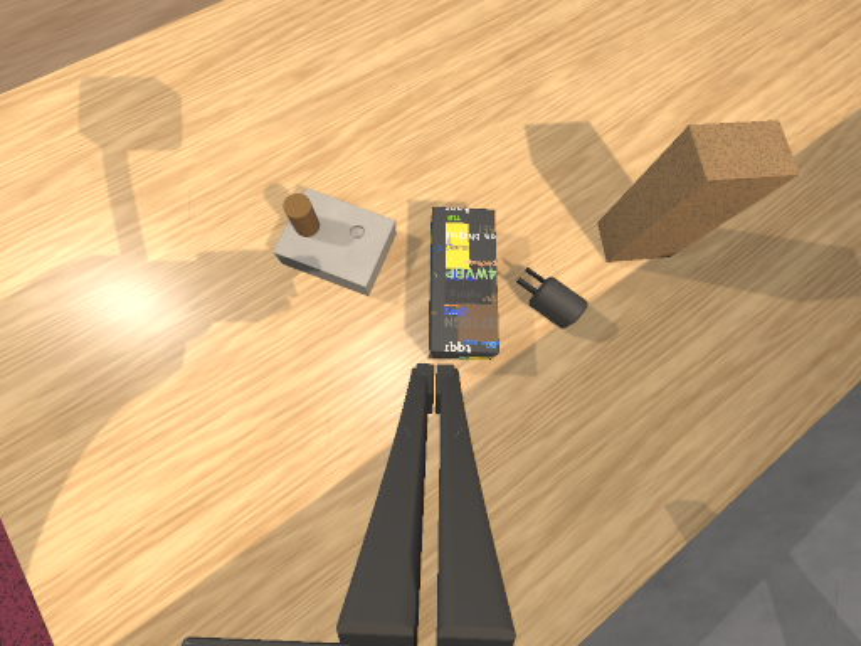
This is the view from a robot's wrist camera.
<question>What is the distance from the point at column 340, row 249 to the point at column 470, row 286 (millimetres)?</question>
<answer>109</answer>
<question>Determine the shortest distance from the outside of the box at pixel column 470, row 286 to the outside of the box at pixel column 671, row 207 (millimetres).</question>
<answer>104</answer>
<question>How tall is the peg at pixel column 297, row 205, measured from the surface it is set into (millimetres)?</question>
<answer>30</answer>
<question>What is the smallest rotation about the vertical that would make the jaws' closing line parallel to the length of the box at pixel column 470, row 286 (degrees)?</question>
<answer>89</answer>
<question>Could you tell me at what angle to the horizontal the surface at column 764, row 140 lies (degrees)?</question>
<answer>0</answer>
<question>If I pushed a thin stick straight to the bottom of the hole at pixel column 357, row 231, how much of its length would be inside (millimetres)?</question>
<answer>4</answer>
